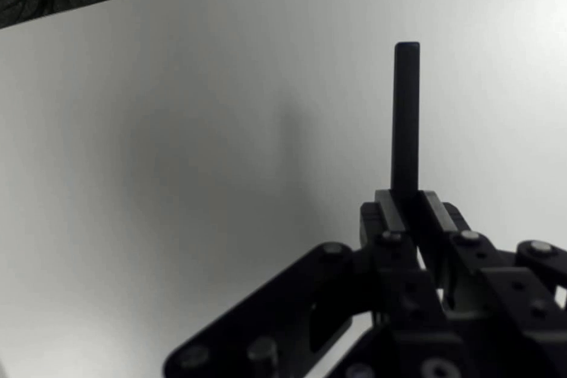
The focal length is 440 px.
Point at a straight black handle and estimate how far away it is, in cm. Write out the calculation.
Position in the image: (407, 115)
Opposite edges: (404, 200), (406, 42)
Apparent size = √((406 - 404)² + (200 - 42)²) = 158 px
Physical size ≈ 6.1 cm
Distance from the camera = focal length · physical size / apparent size = 440 · 6.1 / 158 = 17.0 cm
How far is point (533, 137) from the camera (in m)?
0.284
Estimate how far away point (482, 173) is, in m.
0.294
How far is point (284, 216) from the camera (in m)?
0.324
